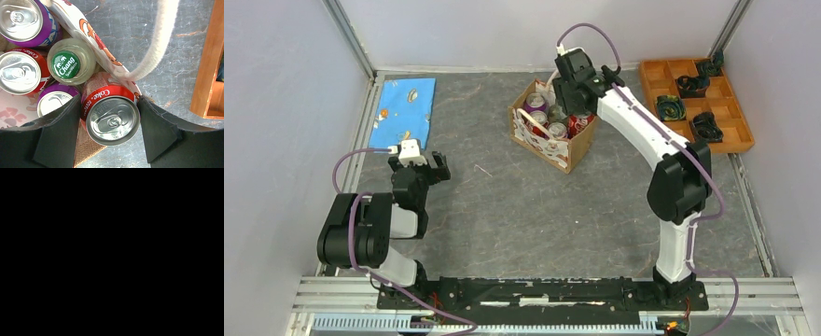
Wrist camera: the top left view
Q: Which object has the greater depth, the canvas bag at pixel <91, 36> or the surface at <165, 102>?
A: surface at <165, 102>
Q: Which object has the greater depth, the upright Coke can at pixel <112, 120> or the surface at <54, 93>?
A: surface at <54, 93>
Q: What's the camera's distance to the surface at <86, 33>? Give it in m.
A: 0.157
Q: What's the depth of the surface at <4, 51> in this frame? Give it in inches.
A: 9.9
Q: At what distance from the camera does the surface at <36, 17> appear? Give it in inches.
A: 6.4
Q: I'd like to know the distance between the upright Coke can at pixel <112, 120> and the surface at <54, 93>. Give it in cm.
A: 9.6
